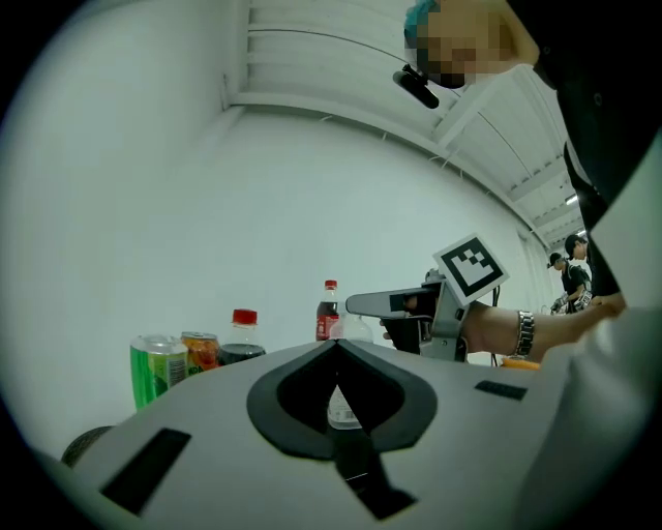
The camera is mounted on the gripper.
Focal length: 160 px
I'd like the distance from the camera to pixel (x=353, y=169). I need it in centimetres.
98.4 cm
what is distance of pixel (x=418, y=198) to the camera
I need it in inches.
42.2 in
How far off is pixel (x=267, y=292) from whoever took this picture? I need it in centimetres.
63.0 cm
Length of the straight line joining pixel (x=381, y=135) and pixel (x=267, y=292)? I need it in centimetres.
165.5 cm
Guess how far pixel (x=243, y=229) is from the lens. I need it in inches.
26.6 in
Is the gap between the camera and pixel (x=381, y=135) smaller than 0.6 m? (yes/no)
No
